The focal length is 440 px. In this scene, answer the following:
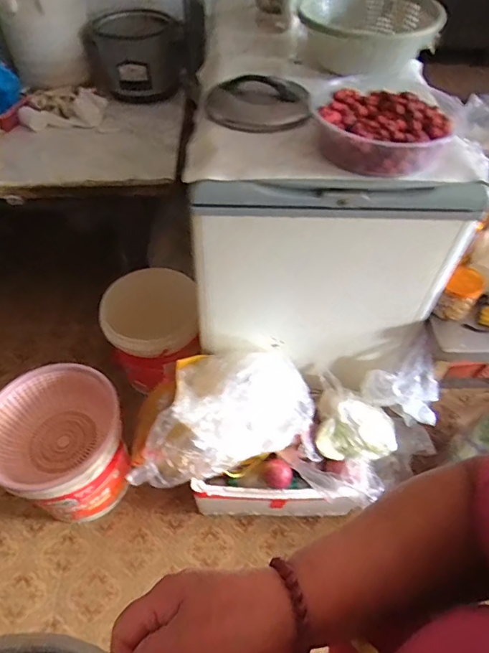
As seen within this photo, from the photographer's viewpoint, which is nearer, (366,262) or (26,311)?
(366,262)

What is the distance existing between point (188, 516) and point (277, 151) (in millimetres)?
1084

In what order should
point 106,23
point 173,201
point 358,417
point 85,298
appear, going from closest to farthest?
point 358,417, point 173,201, point 106,23, point 85,298

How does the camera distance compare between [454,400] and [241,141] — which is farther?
[454,400]

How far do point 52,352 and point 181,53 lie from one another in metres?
1.28

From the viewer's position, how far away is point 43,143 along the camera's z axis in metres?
1.42

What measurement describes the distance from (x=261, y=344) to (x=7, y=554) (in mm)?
987

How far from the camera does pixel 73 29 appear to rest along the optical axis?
1472 mm

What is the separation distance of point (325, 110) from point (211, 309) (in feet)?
1.67

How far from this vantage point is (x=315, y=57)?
117.5 centimetres

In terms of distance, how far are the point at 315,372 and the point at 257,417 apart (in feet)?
1.22

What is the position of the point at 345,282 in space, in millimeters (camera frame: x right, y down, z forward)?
(253, -111, 1096)

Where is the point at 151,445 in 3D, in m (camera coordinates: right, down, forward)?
(-0.208, 0.266, 0.979)

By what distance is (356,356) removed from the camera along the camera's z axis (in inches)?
50.73

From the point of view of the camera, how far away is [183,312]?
4.990ft

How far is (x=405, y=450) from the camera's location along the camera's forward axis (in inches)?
51.58

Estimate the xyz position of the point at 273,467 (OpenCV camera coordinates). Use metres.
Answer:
(0.082, 0.398, 1.234)

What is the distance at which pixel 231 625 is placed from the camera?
264mm

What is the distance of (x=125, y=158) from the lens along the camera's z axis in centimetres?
142.7

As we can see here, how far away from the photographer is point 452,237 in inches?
38.89

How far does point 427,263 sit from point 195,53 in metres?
1.19

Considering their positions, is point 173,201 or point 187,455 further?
point 173,201

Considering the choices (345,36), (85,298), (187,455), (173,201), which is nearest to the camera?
(187,455)
